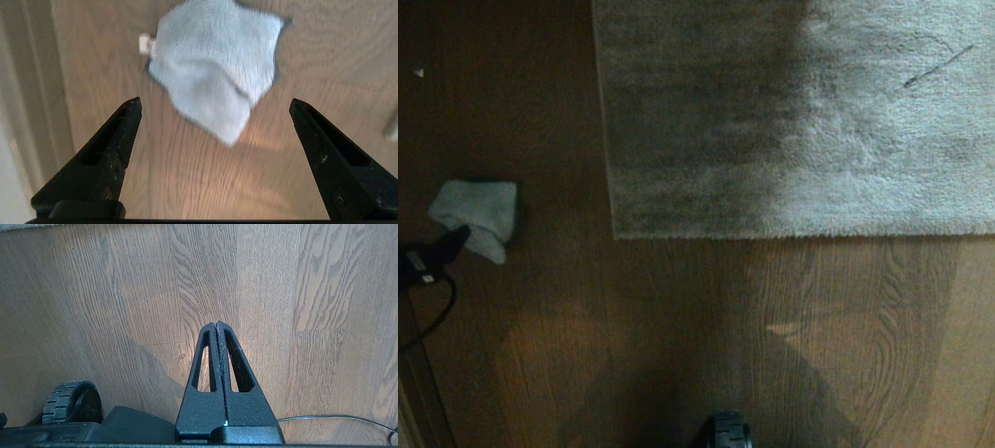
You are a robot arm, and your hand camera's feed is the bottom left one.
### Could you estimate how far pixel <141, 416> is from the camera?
19.8in, roughly.

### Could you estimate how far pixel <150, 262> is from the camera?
15.8in, roughly.

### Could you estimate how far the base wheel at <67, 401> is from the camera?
16.5in, roughly.

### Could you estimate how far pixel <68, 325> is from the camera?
18.1in, roughly.

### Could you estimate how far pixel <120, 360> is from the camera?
19.5in, roughly.

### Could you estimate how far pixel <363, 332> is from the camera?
18.1in, roughly.

